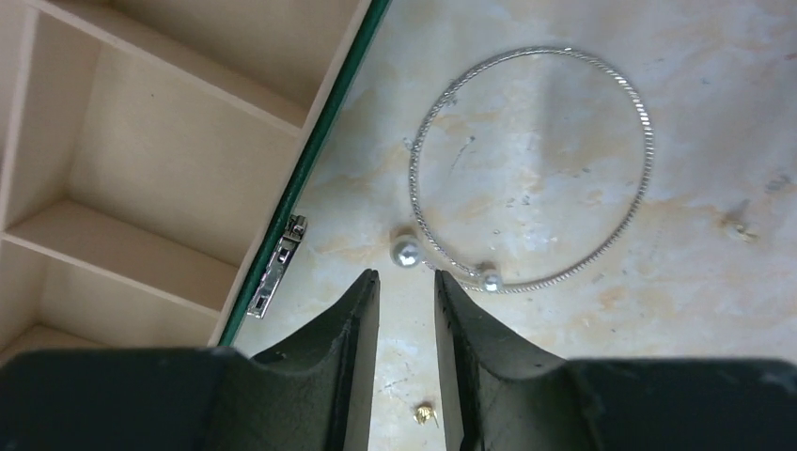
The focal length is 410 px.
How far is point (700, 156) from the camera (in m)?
0.17
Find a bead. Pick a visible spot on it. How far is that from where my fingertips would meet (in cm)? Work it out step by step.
Where the fingertips would meet: pixel (405, 278), depth ~ 14.9 cm
Bead: pixel (405, 246), depth ~ 18.3 cm
Forward = object depth - fingertip depth = 18.3 - 14.9 = 3.4 cm
Right of the fingertips ~ 0.0 cm
Down from the fingertips ~ -1.0 cm
Total distance = sqrt(forward**2 + right**2 + down**2) = sqrt(3.4**2 + 0.0**2 + (-1.0)**2) = 3.5 cm
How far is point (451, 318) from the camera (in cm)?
9.7
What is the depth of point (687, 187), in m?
0.18
